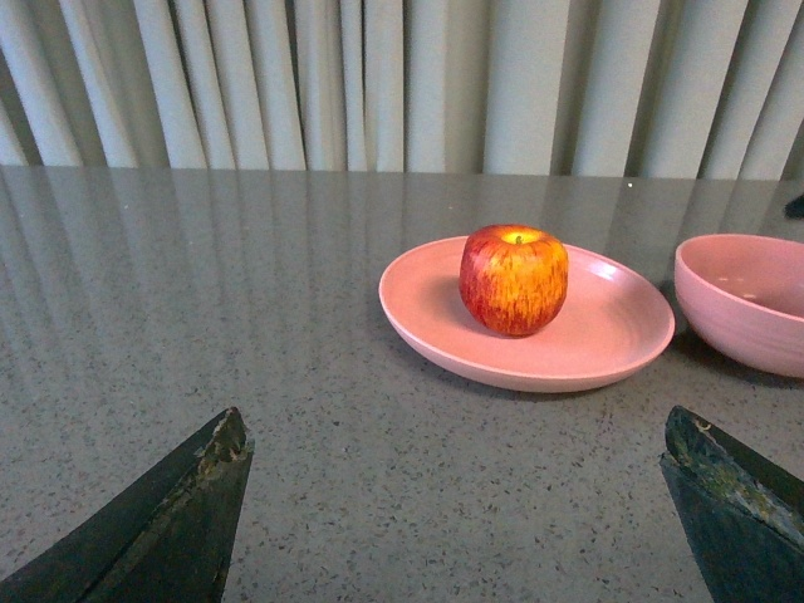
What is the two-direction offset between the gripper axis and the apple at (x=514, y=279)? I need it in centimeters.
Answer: It's 5.8 cm to the right and 6.5 cm down in the gripper's frame.
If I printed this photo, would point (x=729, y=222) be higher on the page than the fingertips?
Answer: Yes.
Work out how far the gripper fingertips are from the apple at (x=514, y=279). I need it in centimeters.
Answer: 20.9 cm from the fingertips.
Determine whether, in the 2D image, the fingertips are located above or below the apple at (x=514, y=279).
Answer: The fingertips appear below the apple at (x=514, y=279) in the 2D image.
